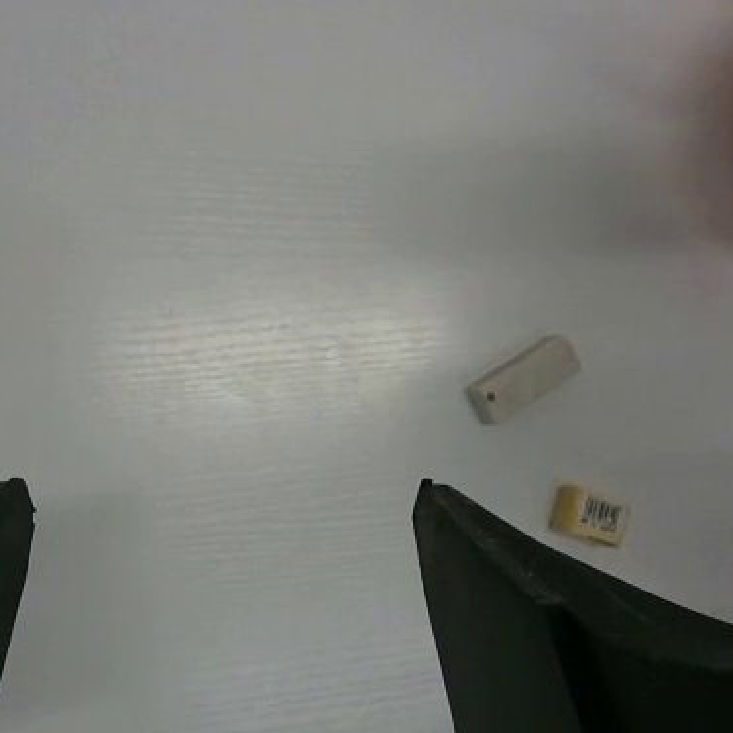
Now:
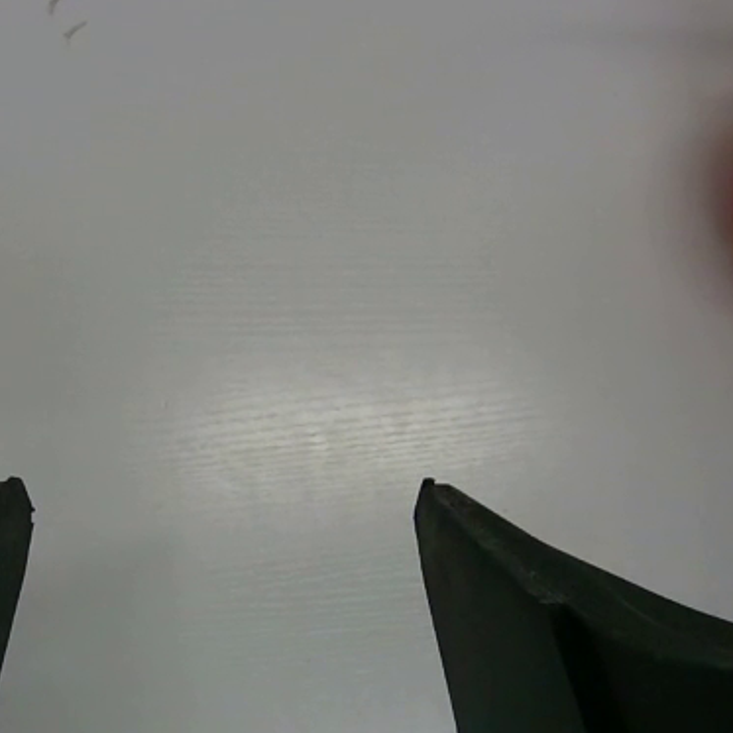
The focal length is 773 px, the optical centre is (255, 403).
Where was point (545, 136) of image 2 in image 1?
[574, 37]
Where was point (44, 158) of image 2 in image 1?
[35, 24]
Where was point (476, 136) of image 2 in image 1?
[504, 32]
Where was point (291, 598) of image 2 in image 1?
[300, 519]
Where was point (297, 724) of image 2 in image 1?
[303, 647]
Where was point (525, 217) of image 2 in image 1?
[550, 124]
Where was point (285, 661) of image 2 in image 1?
[293, 584]
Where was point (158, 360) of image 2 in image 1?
[163, 262]
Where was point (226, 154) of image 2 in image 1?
[240, 33]
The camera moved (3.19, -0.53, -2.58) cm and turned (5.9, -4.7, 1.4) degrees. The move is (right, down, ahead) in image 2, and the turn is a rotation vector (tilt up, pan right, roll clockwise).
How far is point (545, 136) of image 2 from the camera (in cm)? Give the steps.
In image 1: (574, 37)
Lens distortion: small
Without the rotation = (574, 37) rotated by (-5.9, 4.7, -1.4) degrees = (627, 111)
Parallax in x = 627 − 545 = 82 px
Pixels from centre = 627 − 255 = 372 px
Depth = (focal length × move right − pixels from centre × move ahead) ÷ parallax = (773 × 3.19 − 372 × (-2.58)) ÷ 82 = (2465.87 − (-959.76)) ÷ 82 = 3425.63 ÷ 82 = 41.8 cm
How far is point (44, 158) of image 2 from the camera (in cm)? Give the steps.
In image 1: (35, 24)
Lens distortion: small
Without the rotation = (35, 24) rotated by (-5.9, 4.7, -1.4) degrees = (102, 129)
Parallax in x = 102 − 44 = 58 px
Pixels from centre = 102 − 255 = -153 px
Depth = (focal length × move right − pixels from centre × move ahead) ÷ parallax = (773 × 3.19 − (-153) × (-2.58)) ÷ 58 = (2465.87 − 394.74) ÷ 58 = 2071.13 ÷ 58 = 35.7 cm
